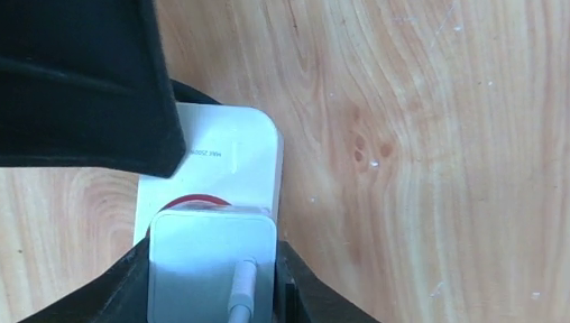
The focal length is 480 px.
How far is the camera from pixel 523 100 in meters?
0.206

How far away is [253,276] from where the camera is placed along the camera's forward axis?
11.5cm

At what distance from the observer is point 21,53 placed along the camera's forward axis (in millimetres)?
102

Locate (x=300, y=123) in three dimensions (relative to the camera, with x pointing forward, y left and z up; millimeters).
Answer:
(196, -6, 15)

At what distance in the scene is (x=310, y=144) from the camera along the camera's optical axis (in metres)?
0.196

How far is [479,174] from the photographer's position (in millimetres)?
204

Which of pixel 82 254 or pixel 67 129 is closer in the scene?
pixel 67 129

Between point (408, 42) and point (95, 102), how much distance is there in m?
0.130

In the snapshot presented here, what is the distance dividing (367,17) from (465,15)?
0.039 metres

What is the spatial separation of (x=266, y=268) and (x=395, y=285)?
3.82 inches

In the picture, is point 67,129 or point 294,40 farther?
point 294,40

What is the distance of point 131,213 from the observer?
0.188 metres

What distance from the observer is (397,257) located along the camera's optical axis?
19.9 centimetres

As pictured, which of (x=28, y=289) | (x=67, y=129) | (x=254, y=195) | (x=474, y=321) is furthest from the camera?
(x=474, y=321)

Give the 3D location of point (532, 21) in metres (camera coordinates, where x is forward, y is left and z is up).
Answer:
(0.207, -0.098, 0.056)

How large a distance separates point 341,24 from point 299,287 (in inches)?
5.03

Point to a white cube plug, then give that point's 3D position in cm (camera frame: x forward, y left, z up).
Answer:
[212,269], at (11.7, 1.8, -2.7)

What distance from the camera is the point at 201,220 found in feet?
0.388
